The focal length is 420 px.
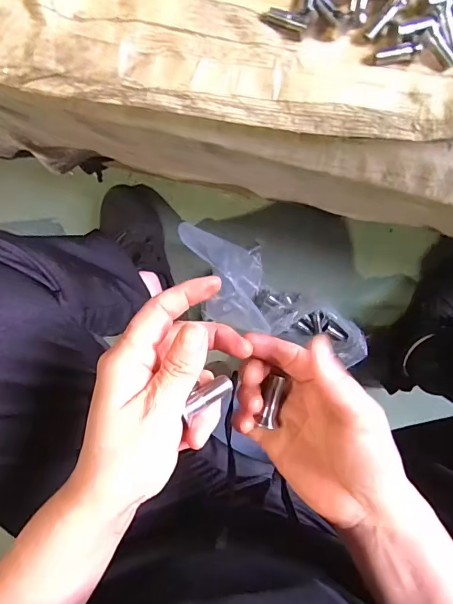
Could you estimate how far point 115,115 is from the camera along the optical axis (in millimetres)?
372

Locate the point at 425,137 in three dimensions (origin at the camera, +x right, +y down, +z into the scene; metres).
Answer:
(0.159, -0.131, 0.334)

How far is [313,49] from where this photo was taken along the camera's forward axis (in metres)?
0.348

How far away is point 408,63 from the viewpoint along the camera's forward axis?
0.344 m

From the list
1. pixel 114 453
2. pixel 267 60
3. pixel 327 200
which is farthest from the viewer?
pixel 327 200

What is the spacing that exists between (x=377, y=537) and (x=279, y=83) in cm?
33.2

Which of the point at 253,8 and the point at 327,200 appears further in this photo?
the point at 327,200

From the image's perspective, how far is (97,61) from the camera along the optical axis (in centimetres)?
34.1

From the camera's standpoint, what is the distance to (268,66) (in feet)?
1.117

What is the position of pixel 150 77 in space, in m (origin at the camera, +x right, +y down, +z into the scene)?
(-0.063, -0.185, 0.346)

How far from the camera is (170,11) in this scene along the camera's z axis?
337 millimetres

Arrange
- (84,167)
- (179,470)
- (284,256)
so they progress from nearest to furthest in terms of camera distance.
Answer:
(179,470) → (84,167) → (284,256)

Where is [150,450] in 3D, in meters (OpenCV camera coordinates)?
(-0.039, 0.077, 0.217)

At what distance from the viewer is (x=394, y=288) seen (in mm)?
697

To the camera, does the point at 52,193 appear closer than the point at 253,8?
No

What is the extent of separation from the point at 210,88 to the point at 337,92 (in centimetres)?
10.3

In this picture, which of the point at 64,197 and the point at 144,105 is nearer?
the point at 144,105

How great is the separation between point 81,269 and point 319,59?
27.8 cm

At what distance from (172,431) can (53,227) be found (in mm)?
551

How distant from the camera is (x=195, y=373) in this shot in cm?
22.6

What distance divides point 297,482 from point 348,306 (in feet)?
1.599

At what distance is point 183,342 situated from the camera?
8.83 inches

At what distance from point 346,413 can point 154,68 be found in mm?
304
